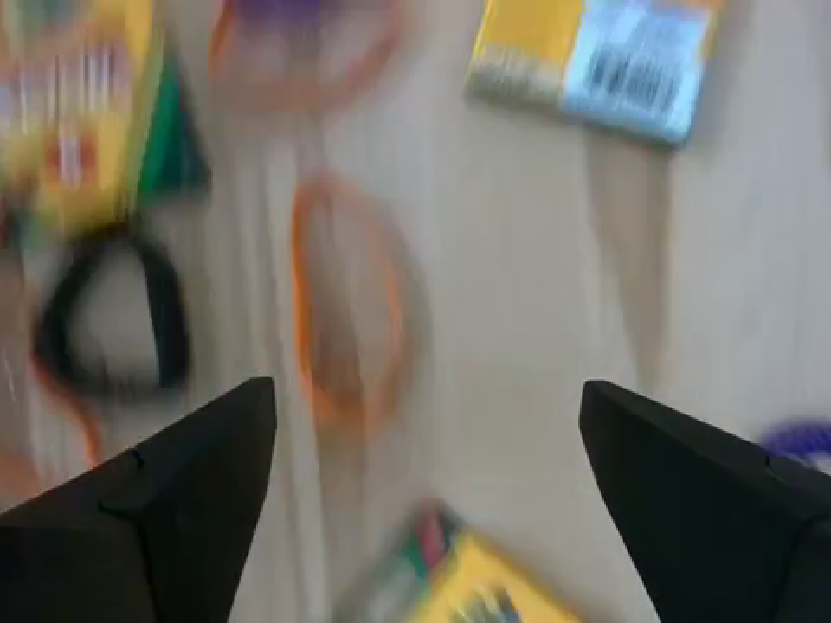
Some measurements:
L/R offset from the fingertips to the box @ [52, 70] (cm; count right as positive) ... -11.2
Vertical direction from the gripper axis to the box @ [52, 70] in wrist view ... up
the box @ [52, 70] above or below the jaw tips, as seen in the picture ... above
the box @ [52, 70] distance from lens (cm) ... 17.4
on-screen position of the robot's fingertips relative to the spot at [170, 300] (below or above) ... below
